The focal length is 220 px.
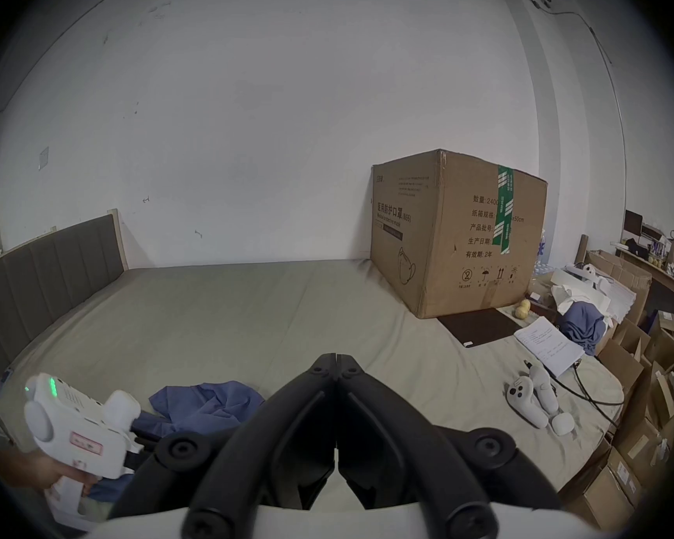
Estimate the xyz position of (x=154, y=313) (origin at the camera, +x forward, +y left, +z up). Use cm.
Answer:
(59.0, 63.0, -15.7)

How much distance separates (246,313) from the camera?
646 mm

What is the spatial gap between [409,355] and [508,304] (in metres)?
0.539

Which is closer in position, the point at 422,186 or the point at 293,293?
the point at 422,186

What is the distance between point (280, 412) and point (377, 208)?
1.043 m

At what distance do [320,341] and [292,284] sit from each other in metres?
0.371

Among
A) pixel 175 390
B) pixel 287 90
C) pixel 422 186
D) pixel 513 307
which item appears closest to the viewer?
pixel 175 390

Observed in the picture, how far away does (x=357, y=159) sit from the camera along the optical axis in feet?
3.351

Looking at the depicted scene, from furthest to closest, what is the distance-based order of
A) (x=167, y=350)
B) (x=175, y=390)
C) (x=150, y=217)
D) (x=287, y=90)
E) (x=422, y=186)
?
(x=150, y=217), (x=287, y=90), (x=422, y=186), (x=167, y=350), (x=175, y=390)

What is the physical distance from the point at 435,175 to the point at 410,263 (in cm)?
30.0

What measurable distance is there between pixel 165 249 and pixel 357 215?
1.097m

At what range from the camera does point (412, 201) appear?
66.5 cm

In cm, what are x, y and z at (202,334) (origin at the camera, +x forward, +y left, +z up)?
(52.7, 37.3, -18.4)

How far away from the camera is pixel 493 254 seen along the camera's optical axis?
1.966ft

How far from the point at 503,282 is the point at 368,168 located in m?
0.812

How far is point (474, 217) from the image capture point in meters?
0.547

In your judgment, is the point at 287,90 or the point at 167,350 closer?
the point at 167,350

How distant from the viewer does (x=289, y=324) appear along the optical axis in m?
0.608

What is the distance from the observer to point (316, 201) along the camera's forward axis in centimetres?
106.9

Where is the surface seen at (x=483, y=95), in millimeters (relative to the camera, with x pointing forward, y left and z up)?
(919, -946, 1106)

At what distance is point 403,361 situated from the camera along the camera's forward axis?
471mm

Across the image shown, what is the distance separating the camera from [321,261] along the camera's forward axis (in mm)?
1130

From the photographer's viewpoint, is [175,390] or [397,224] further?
[397,224]
